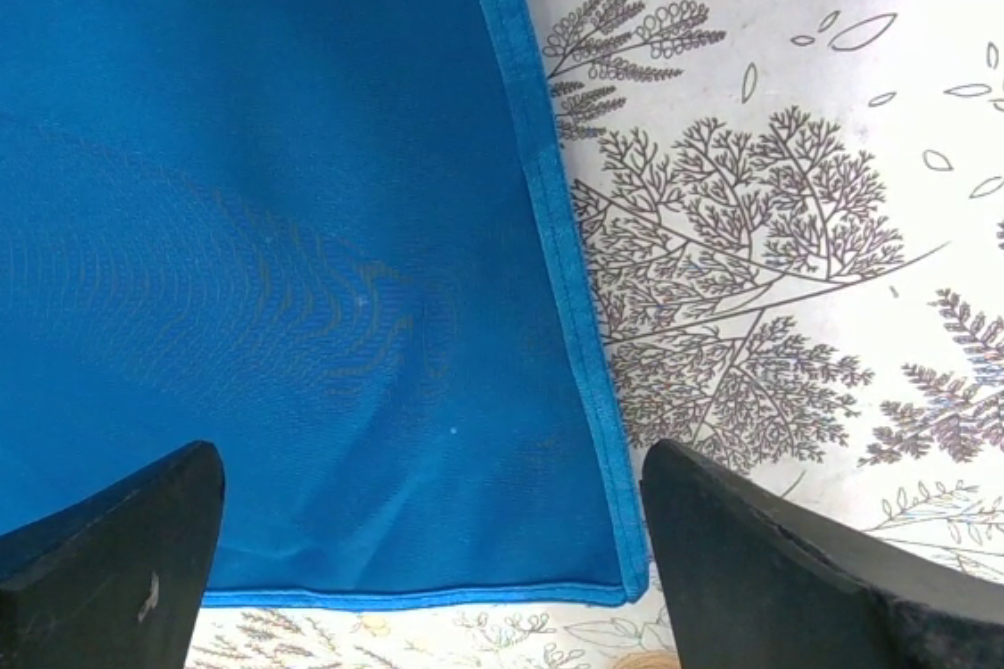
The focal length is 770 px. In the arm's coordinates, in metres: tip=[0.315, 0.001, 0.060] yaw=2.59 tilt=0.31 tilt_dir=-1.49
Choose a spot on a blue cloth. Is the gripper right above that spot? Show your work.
Blue cloth: at (120, 200)
Going straight down, the gripper lands at: (473, 305)
Offset right in the image ~ -0.090 m
Offset up in the image ~ 0.022 m
Image right, in the arm's axes = (cos(yaw), sin(yaw)) = (cos(2.59), sin(2.59)) = (-0.852, 0.524)
Image up, in the arm's axes = (-sin(yaw), cos(yaw)) = (-0.524, -0.852)
Move = offset right * image right + offset up * image up = -0.090 * (-0.852, 0.524) + 0.022 * (-0.524, -0.852) = (0.065, -0.066) m
New position = tip + move = (0.315, 0.001) + (0.065, -0.066) = (0.380, -0.065) m
Length of the move = sqrt(0.065**2 + (-0.066)**2) = 0.093 m
Lined up (within 0.02 m)? 0.093 >= 0.02, so no
